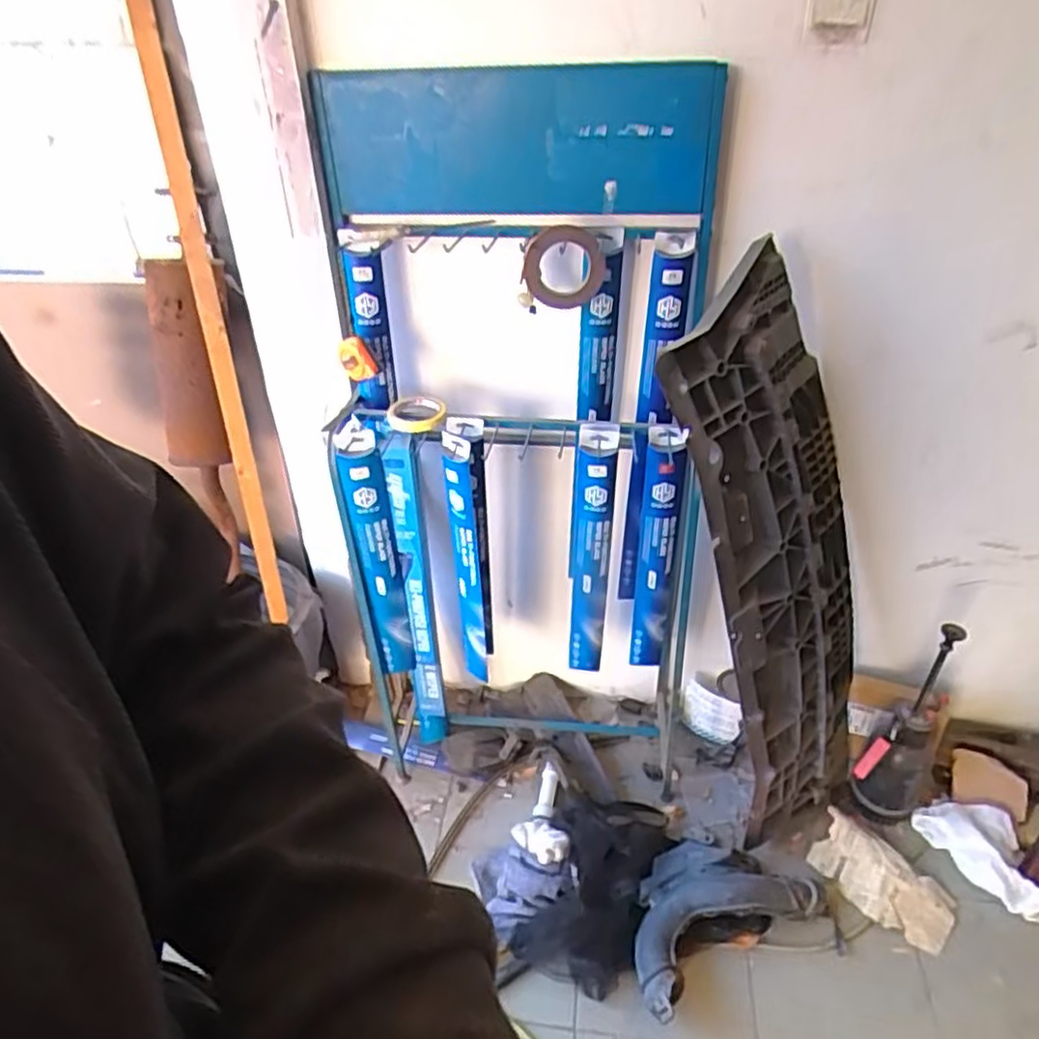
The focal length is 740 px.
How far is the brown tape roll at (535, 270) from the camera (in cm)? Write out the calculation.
Edge pixels: (563, 224), (563, 309)
Actual span ≈ 13.1 cm
Span in the image = 309 − 224 = 85 px
Distance from the camera = focal length × actual span ÷ span in the image = 740 × 13.1 ÷ 85 = 114.0 cm
